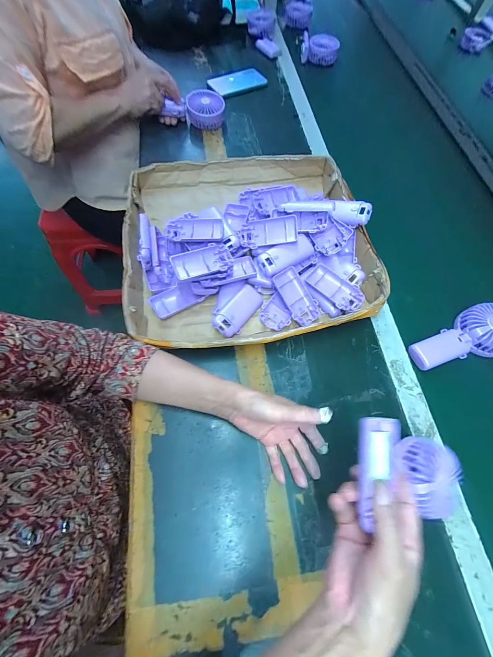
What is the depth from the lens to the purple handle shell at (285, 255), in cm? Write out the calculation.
Opposite edges: (260, 267), (311, 243)
True size parallel to the image plane ≈ 9.3 cm
Size in pixels = √((311 - 260)² + (267 - 243)²) = 56 px
Focal length ≈ 270 px
Depth = focal length × true size / size in pixels = 270 × 9.3 / 56 = 44.8 cm
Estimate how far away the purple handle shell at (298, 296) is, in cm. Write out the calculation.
Opposite edges: (281, 272), (311, 323)
True size parallel to the image plane ≈ 9.7 cm
Size in pixels = √((311 - 281)² + (323 - 272)²) = 59 px
Depth = focal length × true size / size in pixels = 270 × 9.7 / 59 = 44.4 cm
